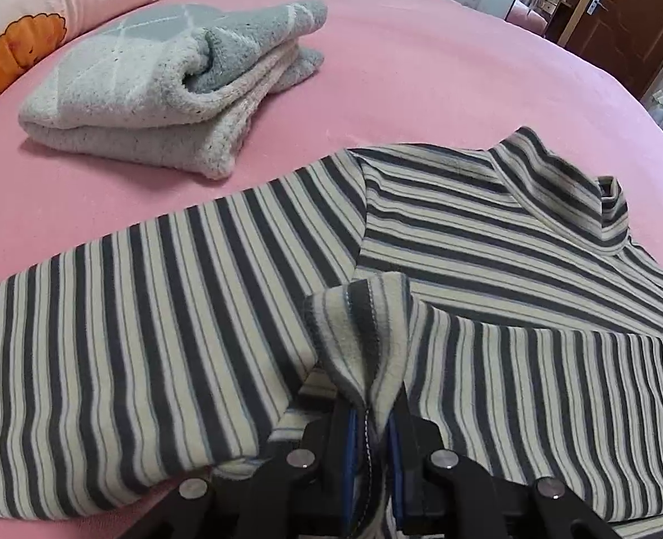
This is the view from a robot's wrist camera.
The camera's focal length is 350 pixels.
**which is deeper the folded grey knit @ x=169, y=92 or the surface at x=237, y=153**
surface at x=237, y=153

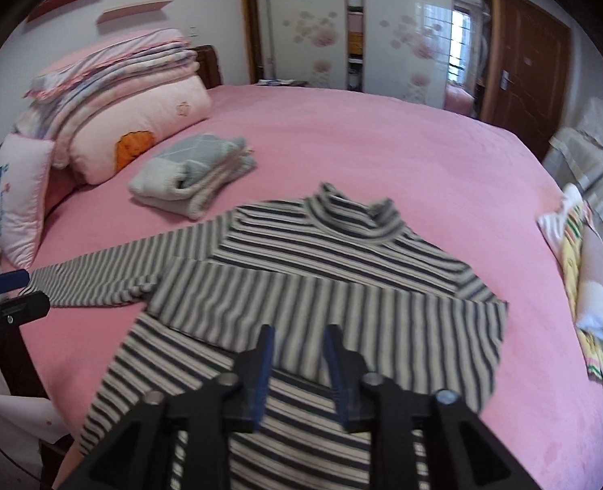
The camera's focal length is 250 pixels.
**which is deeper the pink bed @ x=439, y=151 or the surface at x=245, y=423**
pink bed @ x=439, y=151

